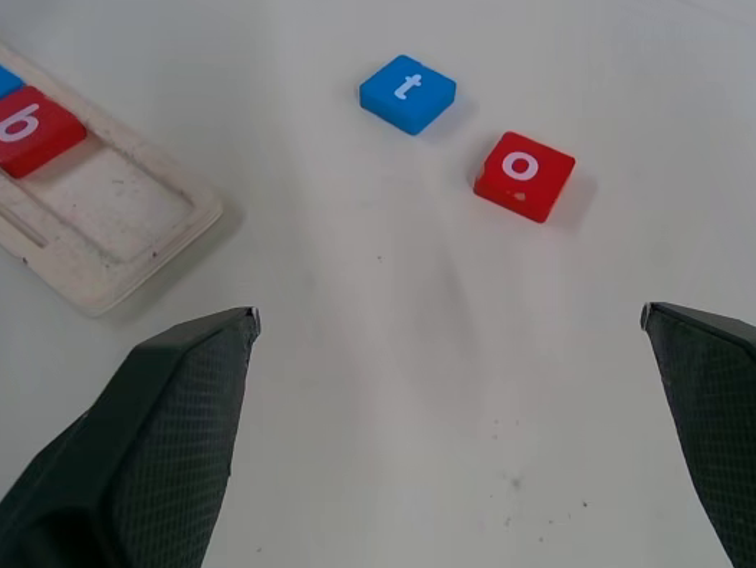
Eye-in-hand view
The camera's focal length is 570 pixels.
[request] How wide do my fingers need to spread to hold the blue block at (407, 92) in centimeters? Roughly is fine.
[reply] 3 centimetres
